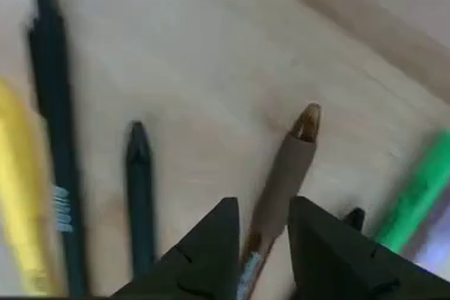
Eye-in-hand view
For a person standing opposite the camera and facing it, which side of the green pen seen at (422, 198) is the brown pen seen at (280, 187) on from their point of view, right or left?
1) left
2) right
2
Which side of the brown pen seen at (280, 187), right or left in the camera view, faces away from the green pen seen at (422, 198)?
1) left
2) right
1
